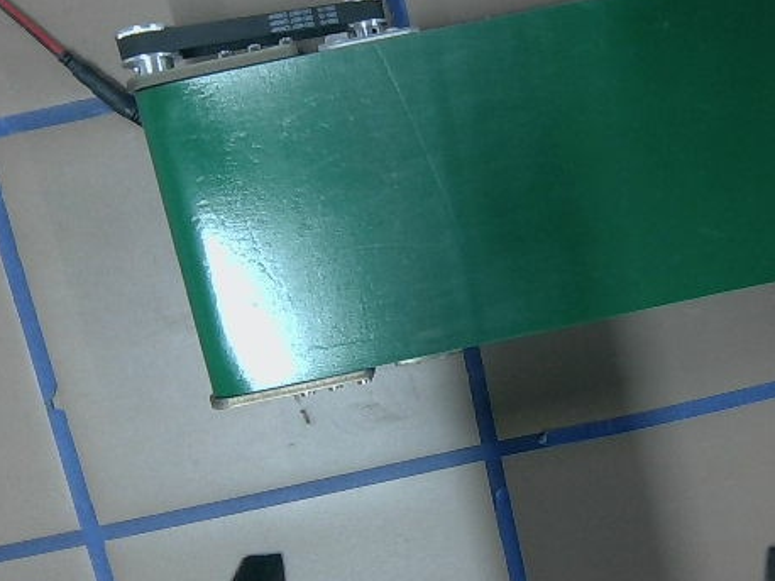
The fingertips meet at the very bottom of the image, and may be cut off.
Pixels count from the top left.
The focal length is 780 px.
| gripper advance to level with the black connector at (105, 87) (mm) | 273 |
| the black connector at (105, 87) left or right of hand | left |
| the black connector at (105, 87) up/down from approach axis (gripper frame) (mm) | 133 up |
